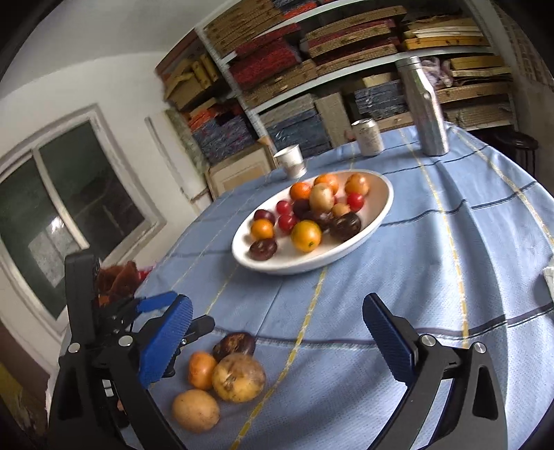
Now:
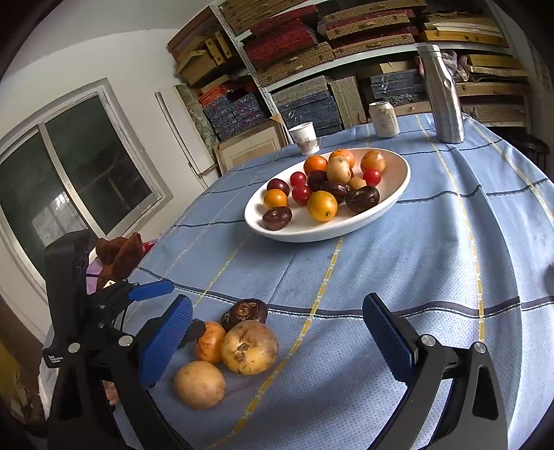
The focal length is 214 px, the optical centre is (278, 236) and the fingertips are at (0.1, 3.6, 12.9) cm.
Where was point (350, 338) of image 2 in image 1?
[333, 367]
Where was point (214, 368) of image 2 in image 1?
[207, 395]
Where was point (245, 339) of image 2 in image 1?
[233, 371]
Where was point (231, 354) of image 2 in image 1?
[221, 385]
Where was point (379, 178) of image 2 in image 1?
[362, 201]
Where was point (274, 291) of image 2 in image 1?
[262, 323]
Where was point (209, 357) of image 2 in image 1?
[202, 384]
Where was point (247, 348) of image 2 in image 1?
[235, 379]
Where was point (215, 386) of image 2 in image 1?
[209, 412]
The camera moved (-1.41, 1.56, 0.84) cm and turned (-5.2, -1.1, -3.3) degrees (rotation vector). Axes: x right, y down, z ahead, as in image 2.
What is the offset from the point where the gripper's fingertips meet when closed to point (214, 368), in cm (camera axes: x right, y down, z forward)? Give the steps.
Match in image 1: (207, 395)
Lens distortion: too large to triangulate
Estimated depth ~ 14.5 cm
Right of the camera ~ -5.3 cm
Down from the camera ~ 10.8 cm
Offset = (right, down, depth) - fingertips = (-5.3, 10.8, 14.5) - (0.1, 3.6, 12.9) = (-5.4, 7.2, 1.6) cm
Between the fingers? no
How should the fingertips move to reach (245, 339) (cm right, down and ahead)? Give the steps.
Match in image 1: (233, 371)
Lens distortion: too large to triangulate
Estimated depth ~ 14.5 cm
Right of the camera ~ -2.4 cm
Down from the camera ~ 7.8 cm
Offset = (right, down, depth) - fingertips = (-2.4, 7.8, 14.5) - (0.1, 3.6, 12.9) = (-2.5, 4.2, 1.6) cm
Between the fingers? no
